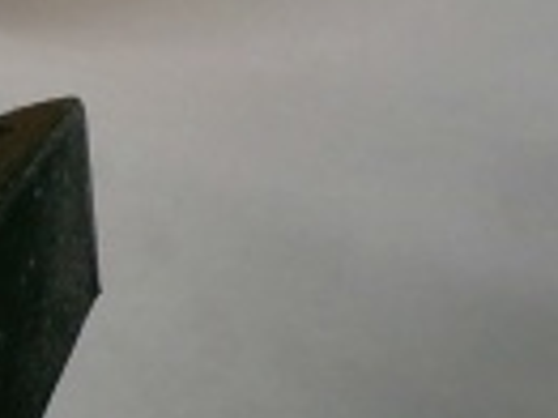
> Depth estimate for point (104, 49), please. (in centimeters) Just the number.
20.0
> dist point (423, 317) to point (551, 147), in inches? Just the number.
1.5
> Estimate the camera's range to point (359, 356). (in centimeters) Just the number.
15.6
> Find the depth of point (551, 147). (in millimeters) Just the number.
165
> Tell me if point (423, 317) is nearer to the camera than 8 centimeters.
no
